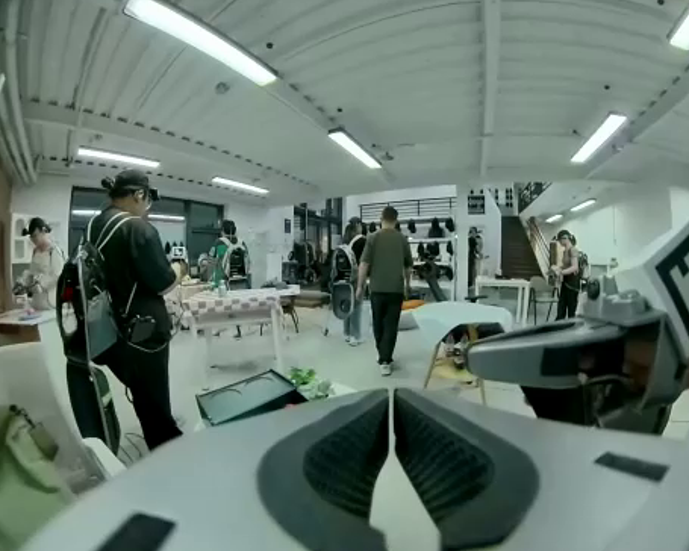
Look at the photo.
(1) The spot at <296, 224> is how far from the spot at <191, 173>? (Unit: metres) Tell me briefly.
Solution: Straight line: 2.62 m.
(2) Find the depth of the spot at <323, 174>. (Unit: metres) Tell me briefly.
Solution: 4.57 m, roughly.
(3) is the camera less than 0.04 m away from the spot at <573, 356>
(Y/N)
Solution: N
(4) What distance is there between the spot at <379, 297> and the spot at <391, 70>? (Unit: metres) Tell me briefly.
Solution: roughly 2.14 m
(5) Order the spot at <379, 297> and the spot at <296, 224> by distance to the camera: which is closest? Answer in a sentence.
Solution: The spot at <379, 297> is closest.
(6) Estimate how far from the lens the spot at <191, 173> is. (Unit: metres) Answer in a sentence.
Solution: I'd estimate 3.99 m.
(7) Give the depth of the spot at <270, 133> relative to the camera. (Unit: metres) Answer in a sentence.
Solution: It's about 2.96 m away.
